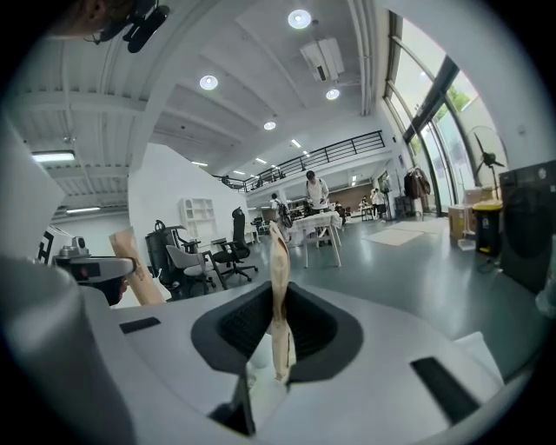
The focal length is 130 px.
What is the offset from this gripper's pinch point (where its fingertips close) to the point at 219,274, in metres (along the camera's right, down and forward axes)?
(-0.690, 0.571, 1.295)

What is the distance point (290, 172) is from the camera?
251.36 inches

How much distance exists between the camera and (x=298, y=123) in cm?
547.9

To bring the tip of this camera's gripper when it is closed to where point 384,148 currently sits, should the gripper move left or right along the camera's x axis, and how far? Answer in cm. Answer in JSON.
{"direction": "right", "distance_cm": 400.3}

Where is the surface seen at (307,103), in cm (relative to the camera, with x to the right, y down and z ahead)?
(126.0, -523.0, 464.5)

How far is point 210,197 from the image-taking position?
4.067m

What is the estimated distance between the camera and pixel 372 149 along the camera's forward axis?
162.33 inches

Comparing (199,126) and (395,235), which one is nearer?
(395,235)

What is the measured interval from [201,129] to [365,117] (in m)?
7.606

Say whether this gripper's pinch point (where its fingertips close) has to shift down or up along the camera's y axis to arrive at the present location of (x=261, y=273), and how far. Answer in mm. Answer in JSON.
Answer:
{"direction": "down", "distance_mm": 793}

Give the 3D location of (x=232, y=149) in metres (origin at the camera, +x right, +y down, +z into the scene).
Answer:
(-2.883, -4.468, 7.315)

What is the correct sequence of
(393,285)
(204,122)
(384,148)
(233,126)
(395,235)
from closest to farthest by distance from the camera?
1. (393,285)
2. (395,235)
3. (384,148)
4. (204,122)
5. (233,126)

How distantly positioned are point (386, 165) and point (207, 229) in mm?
7401

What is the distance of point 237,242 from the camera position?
5.991 ft

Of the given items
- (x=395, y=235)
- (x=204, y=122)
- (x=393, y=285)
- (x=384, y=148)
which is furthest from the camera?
(x=204, y=122)

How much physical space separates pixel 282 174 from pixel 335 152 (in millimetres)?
2799

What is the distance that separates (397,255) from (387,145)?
15.795 feet

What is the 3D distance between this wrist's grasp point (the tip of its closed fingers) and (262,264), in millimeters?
2525

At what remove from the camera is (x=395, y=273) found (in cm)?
105.1

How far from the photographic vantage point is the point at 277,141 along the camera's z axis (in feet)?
20.704

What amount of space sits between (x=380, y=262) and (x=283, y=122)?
23.316 feet

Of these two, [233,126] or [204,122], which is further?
[233,126]

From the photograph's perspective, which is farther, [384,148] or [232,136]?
[232,136]

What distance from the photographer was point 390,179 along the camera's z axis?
401.0 centimetres

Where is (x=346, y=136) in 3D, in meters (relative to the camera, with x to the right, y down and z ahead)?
(2.909, -3.674, 4.733)

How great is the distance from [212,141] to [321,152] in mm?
5805

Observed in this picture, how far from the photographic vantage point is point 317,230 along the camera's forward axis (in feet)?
9.066
